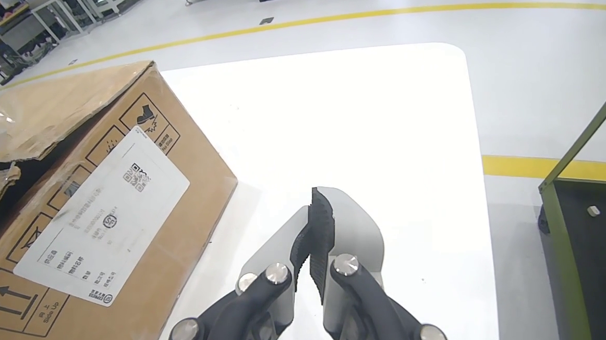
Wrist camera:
**I'm wondering whether the white label at (x=86, y=254) is less wide than 10cm.**
yes

**How far away from the viewer does the box at (x=109, y=189) sit? (in centimetres) Just the number.**
18.8

**Tell me the distance from the camera to the white label at (x=86, y=254). (in centimetres) Just the number.**
17.9

**What size is the white label at (x=86, y=254) along its longest edge? (in centimetres) Just the number.**
13.0

